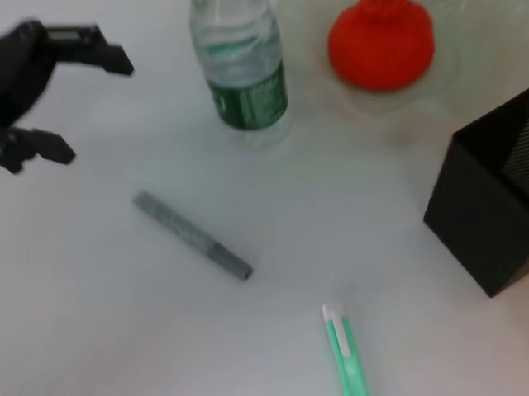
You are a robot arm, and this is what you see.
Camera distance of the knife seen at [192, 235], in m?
0.370 meters

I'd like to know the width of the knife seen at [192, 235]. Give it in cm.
1.4 centimeters

